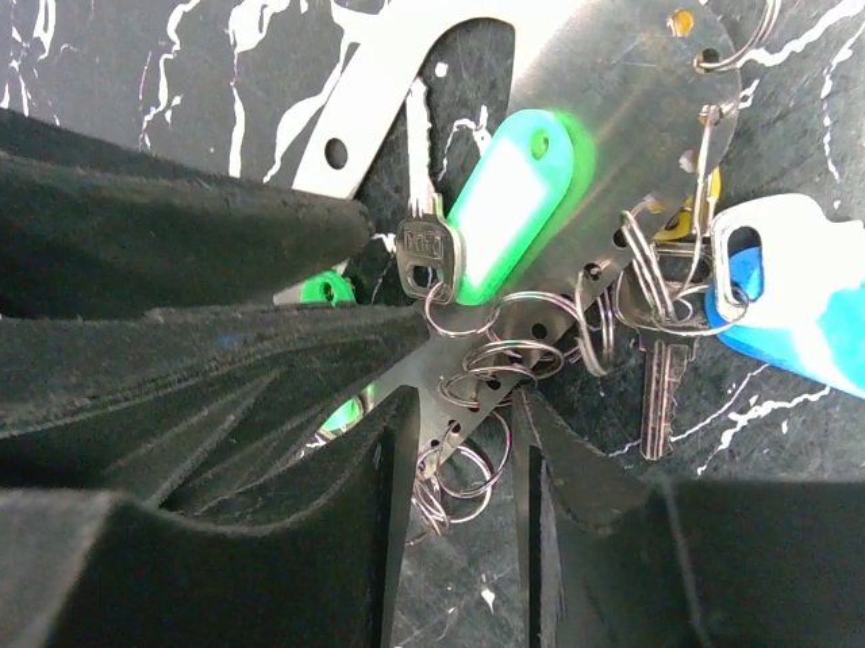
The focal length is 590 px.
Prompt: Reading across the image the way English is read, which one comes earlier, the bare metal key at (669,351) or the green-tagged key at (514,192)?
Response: The green-tagged key.

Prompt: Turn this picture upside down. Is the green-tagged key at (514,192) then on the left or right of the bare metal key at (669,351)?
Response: Right.

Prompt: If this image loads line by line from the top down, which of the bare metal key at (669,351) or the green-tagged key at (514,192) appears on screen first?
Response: The green-tagged key.

